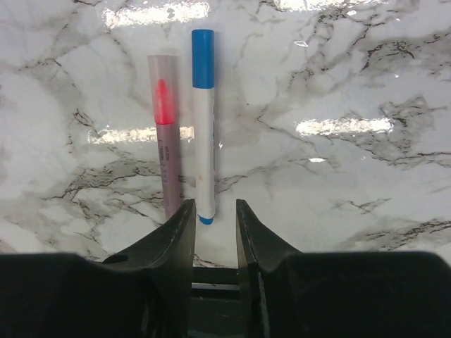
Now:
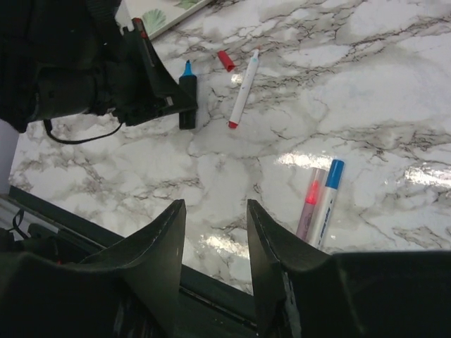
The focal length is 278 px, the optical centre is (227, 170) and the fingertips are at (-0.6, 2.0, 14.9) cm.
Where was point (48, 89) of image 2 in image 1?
out of view
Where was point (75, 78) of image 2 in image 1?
out of view
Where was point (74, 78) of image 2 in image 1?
out of view
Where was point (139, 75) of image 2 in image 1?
out of view
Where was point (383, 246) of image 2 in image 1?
[299, 155]
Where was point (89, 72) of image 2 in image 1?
out of view
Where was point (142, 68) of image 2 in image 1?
out of view
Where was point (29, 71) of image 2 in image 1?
out of view
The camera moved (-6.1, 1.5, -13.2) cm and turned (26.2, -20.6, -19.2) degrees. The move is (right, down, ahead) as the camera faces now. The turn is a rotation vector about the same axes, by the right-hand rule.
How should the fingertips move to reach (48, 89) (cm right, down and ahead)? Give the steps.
In image 1: out of view, so can't triangulate
Estimated depth ≈ 20.7 cm
Right of the camera ≈ -13.5 cm
Down from the camera ≈ -6.2 cm
Offset = (right, down, depth) − fingertips = (-13.5, -6.2, 20.7) − (-0.6, 2.0, 14.9) = (-12.9, -8.2, 5.8) cm
Between the fingers? no
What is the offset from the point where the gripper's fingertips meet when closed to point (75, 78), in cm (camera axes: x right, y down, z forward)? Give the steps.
In image 1: out of view, so can't triangulate
Estimated depth ≈ 22.3 cm
Right of the camera ≈ -12.3 cm
Down from the camera ≈ -7.5 cm
Offset = (right, down, depth) − fingertips = (-12.3, -7.5, 22.3) − (-0.6, 2.0, 14.9) = (-11.7, -9.5, 7.4) cm
Between the fingers? no
